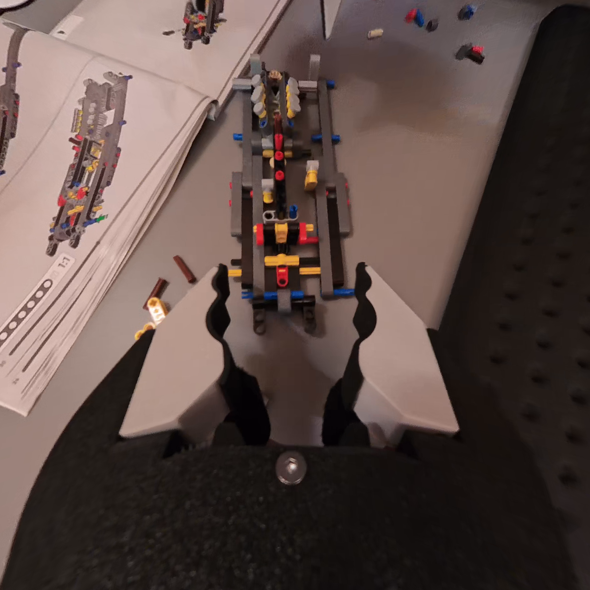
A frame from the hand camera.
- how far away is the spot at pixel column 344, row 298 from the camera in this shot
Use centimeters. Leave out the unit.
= 17.6
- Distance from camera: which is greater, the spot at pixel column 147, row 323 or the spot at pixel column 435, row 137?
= spot at pixel column 435, row 137
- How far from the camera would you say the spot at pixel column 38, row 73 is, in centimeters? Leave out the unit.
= 20.0
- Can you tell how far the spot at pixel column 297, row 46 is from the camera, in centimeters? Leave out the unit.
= 24.6
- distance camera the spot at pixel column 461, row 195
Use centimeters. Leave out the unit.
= 20.1
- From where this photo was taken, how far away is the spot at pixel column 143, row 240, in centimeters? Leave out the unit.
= 18.7
